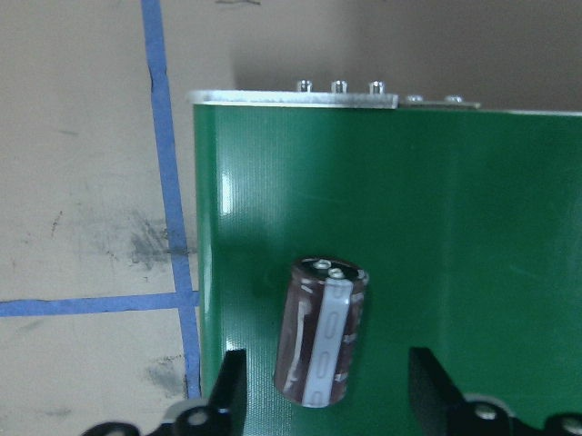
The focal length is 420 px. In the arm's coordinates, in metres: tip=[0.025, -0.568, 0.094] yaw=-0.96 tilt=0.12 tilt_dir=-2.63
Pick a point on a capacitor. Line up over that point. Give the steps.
Capacitor: pixel (322, 313)
Going straight down, the gripper lands at: (325, 362)
Offset right in the picture: about -0.001 m
Offset up in the picture: about 0.021 m
Picture right, in the arm's axes = (cos(yaw), sin(yaw)) = (cos(-0.96), sin(-0.96)) = (0.574, -0.819)
Picture up, in the arm's axes = (-sin(yaw), cos(yaw)) = (0.819, 0.574)
Move = offset right * picture right + offset up * picture up = -0.001 * (0.574, -0.819) + 0.021 * (0.819, 0.574) = (0.017, 0.013) m
Target = tip + move = (0.025, -0.568) + (0.017, 0.013) = (0.042, -0.555) m
Length of the move = sqrt(0.017^2 + 0.013^2) = 0.021 m
Lined up before the move (within 0.02 m)? 0.021 >= 0.02, so no
